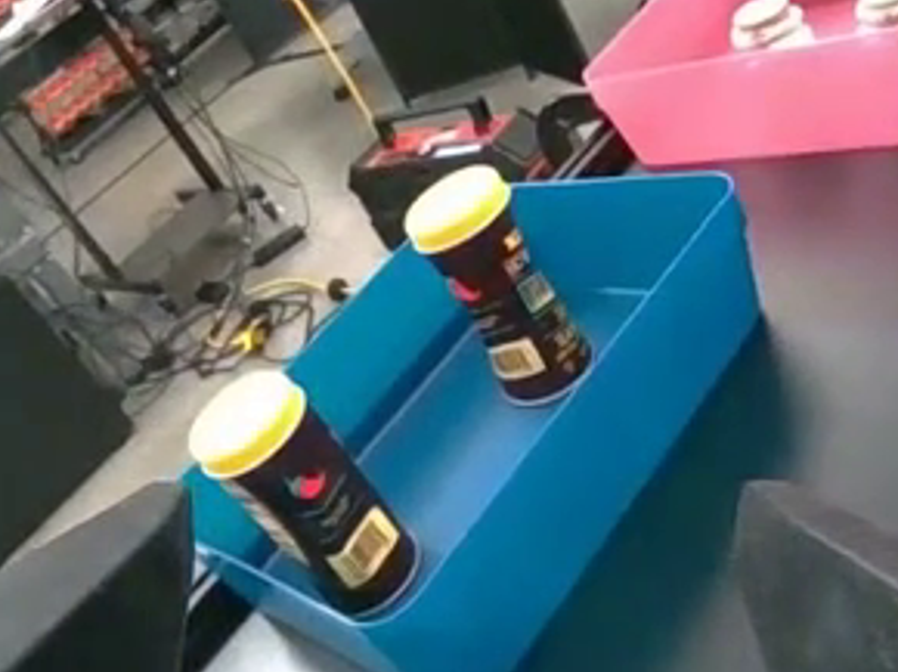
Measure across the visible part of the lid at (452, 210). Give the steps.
Real size ≈ 4.7 cm
Endpoints: (413, 237), (500, 178)
Size in the image = √((500 − 413)² + (237 − 178)²) = 105 px
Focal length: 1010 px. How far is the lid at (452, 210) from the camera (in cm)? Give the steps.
Depth = focal length × real size ÷ size in the image = 1010 × 4.7 ÷ 105 = 45.2 cm
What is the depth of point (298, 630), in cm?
44.8
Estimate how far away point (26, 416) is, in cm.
268.5
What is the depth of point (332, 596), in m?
0.435
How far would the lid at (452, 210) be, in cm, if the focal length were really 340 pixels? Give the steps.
Depth = focal length × real size ÷ size in the image = 340 × 4.7 ÷ 105 = 15.2 cm
